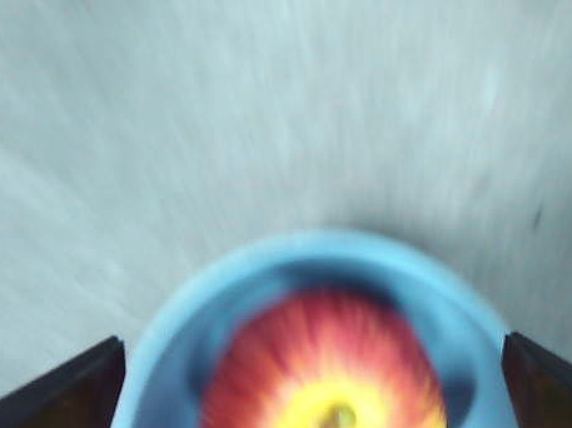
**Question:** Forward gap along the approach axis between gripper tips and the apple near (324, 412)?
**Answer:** 1.7cm.

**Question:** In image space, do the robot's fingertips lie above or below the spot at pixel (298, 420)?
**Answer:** Above.

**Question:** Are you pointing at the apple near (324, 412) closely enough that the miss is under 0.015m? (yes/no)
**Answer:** No.

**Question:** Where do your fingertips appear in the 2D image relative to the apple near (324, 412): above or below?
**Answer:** Above.

